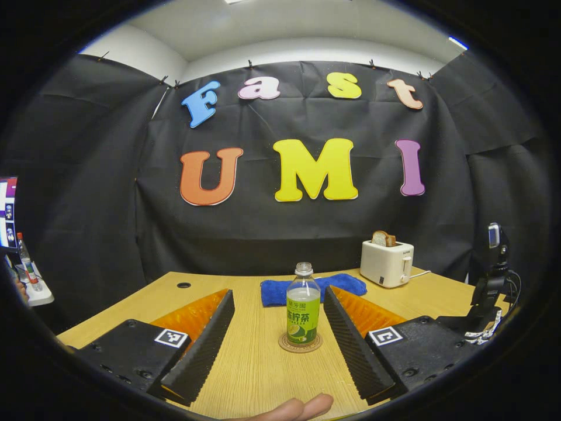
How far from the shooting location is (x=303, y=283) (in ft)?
0.839

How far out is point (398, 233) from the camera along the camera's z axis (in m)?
0.653

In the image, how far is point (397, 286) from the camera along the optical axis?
1.513 feet

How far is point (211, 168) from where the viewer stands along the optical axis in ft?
2.269

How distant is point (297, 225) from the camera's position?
0.652 metres

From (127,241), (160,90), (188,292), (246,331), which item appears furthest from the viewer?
(160,90)

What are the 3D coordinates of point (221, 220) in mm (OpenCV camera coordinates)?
(-217, 40, 659)

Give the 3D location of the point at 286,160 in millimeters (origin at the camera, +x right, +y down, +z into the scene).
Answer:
(23, -212, 669)

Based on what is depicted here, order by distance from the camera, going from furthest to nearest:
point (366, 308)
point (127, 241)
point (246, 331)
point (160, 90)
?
1. point (160, 90)
2. point (127, 241)
3. point (246, 331)
4. point (366, 308)

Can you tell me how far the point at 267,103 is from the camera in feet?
2.286

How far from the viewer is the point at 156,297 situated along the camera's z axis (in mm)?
400

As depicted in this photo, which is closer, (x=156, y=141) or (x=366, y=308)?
(x=366, y=308)

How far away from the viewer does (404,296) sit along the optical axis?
393 mm

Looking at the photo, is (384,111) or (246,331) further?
(384,111)

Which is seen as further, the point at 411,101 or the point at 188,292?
the point at 411,101

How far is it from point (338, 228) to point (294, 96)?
0.680 m

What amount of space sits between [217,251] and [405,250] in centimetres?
65.1

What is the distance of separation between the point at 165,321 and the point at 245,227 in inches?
22.75

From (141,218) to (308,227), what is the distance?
2.350 ft

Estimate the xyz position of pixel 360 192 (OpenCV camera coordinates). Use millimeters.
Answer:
(304, -80, 652)

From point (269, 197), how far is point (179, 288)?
0.484 m

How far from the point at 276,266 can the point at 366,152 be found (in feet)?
2.030

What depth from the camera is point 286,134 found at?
68.1 cm
